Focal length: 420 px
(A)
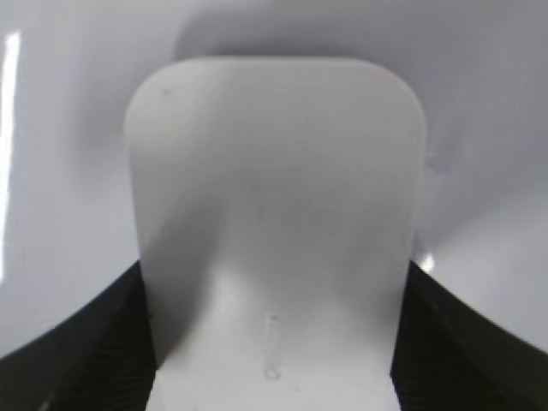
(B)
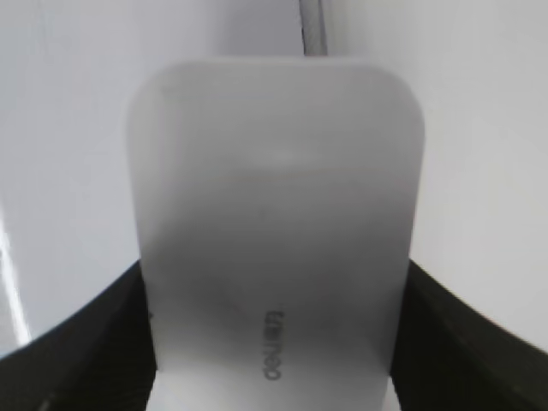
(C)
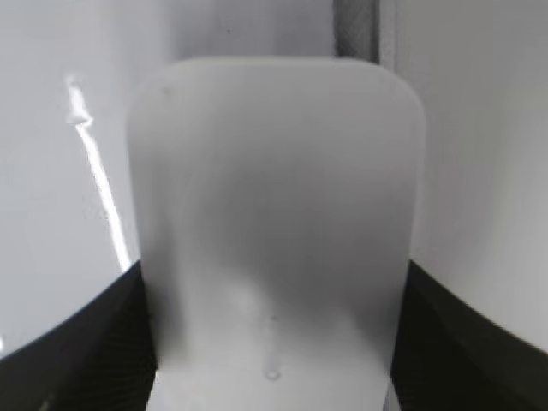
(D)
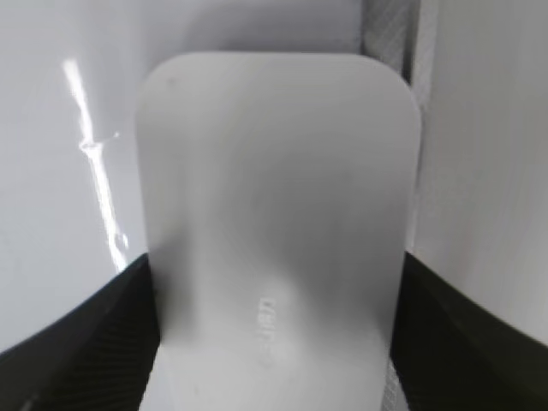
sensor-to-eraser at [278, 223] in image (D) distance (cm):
10
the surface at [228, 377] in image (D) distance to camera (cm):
11
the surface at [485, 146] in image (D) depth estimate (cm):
12
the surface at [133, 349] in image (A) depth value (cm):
9
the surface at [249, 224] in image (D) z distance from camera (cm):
10
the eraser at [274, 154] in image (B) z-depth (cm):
9
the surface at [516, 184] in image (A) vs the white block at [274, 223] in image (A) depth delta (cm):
3
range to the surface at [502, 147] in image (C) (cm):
15
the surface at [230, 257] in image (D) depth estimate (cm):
10
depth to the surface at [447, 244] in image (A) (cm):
14
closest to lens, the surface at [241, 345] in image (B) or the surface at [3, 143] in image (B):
surface at [241, 345] in image (B)
